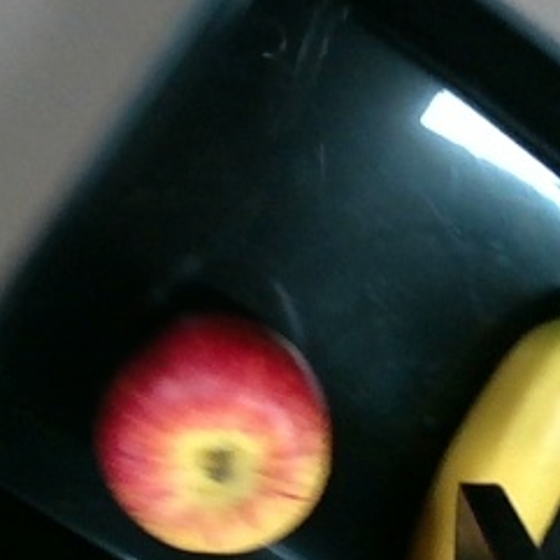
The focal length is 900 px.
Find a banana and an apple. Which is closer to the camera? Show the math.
Banana: at (519, 426), depth ~ 30.6 cm
Apple: at (212, 433), depth ~ 26.7 cm
Compare the depths: 26.7 < 30.6
Closer: apple
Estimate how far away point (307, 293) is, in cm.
32.9
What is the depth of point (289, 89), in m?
0.316
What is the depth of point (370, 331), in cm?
33.3
